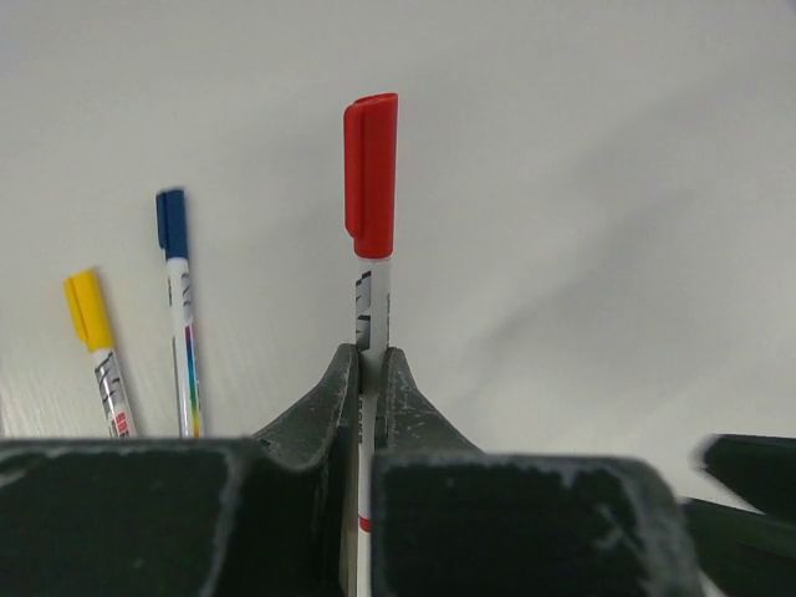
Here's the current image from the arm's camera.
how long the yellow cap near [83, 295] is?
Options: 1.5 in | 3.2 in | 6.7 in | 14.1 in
1.5 in
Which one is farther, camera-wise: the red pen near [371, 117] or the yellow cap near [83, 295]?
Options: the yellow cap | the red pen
the yellow cap
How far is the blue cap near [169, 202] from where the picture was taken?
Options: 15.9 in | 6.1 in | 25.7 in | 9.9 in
9.9 in
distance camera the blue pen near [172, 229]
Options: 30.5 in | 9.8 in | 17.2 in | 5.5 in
9.8 in
